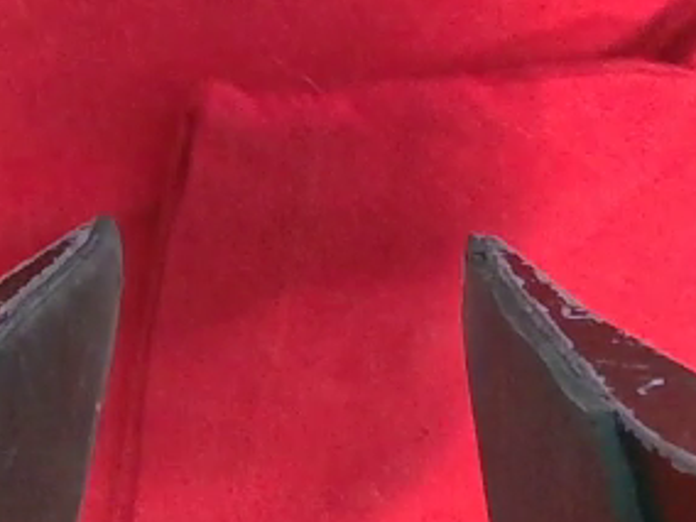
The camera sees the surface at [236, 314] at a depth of 18.2 centimeters.
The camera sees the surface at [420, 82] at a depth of 17.8 centimeters.
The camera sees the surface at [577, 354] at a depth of 9.8 centimeters.
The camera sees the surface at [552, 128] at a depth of 18.8 centimeters.
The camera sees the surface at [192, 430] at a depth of 18.6 centimeters.
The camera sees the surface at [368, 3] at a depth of 17.1 centimeters.
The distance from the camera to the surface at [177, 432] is 18.5 centimeters.
